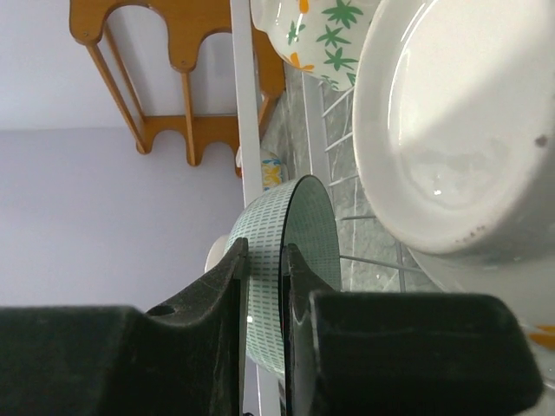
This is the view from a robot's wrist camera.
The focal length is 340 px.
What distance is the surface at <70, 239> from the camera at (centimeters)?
89.7
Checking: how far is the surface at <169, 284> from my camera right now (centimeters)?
94.3
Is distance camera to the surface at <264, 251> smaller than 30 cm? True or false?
True
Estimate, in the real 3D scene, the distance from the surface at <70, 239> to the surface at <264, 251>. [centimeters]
94.7
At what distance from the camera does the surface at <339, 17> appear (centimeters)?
16.5
